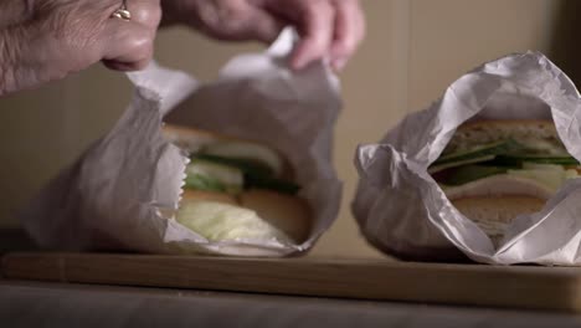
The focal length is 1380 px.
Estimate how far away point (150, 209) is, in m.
0.789
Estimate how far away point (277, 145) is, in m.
0.953
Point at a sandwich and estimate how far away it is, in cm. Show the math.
Pixel: (238, 190)
Edges: (163, 132), (308, 235)
Span in the image = √((308 − 163)² + (235 − 132)²) = 178 px
Actual span ≈ 11.3 cm
Distance = focal length × actual span / span in the image = 1380 × 11.3 / 178 = 87.6 cm
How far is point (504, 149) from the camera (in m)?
0.760
